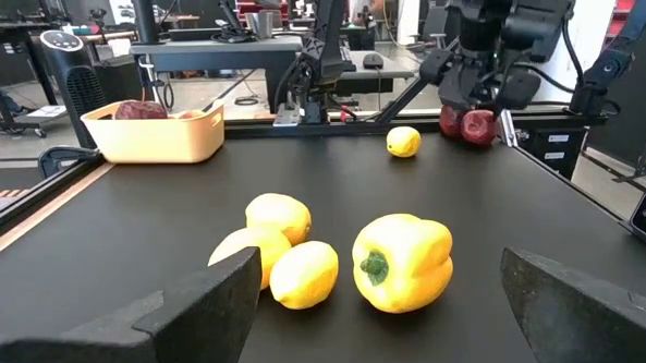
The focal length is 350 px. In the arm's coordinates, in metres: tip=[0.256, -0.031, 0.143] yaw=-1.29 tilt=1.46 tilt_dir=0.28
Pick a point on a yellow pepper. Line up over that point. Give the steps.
Yellow pepper: at (403, 262)
Where the gripper would land: below the picture
Offset right in the picture ≈ 0.029 m
Offset up in the picture ≈ 0.134 m
Picture right, in the arm's axes = (cos(yaw), sin(yaw)) = (cos(-1.29), sin(-1.29)) = (0.277, -0.961)
Picture up, in the arm's axes = (-sin(yaw), cos(yaw)) = (0.961, 0.277)
Move = offset right × picture right + offset up × picture up = 0.029 × (0.277, -0.961) + 0.134 × (0.961, 0.277) = (0.137, 0.009) m
Target = tip + move = (0.256, -0.031) + (0.137, 0.009) = (0.393, -0.022) m
Length of the move = √(0.137² + 0.009²) = 0.137 m
Lined up before the move (within 0.02 m)? 0.137 ≥ 0.02, so no
